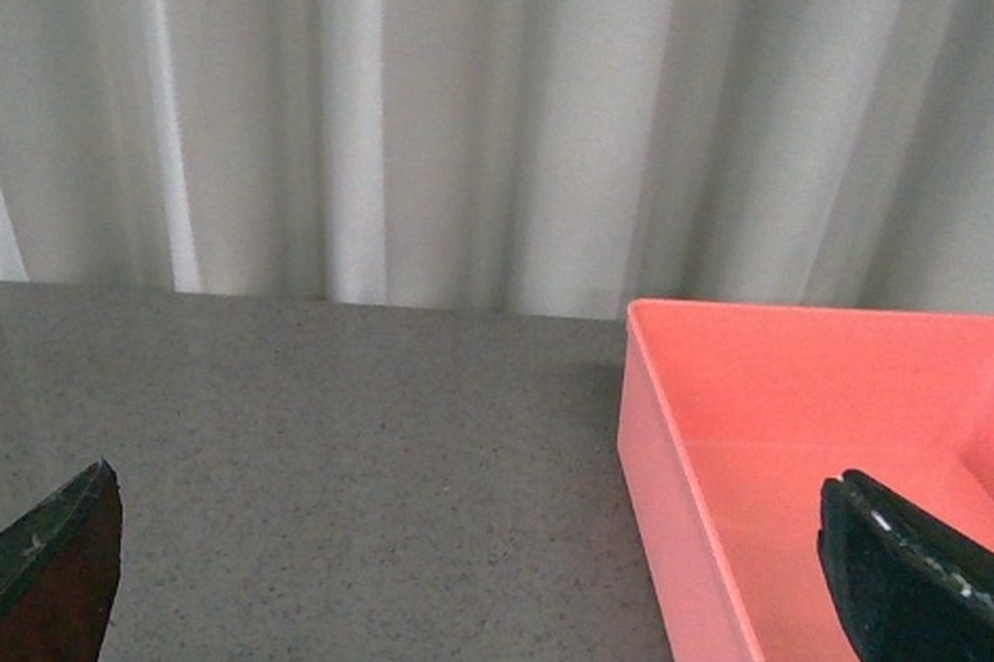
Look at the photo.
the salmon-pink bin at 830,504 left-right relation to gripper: right
